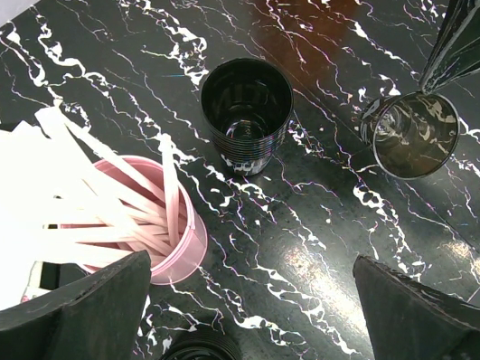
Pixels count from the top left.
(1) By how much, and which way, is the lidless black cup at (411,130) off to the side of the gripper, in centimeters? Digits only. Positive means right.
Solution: +15.6
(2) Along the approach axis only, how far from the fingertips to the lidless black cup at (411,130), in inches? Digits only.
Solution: 8.5
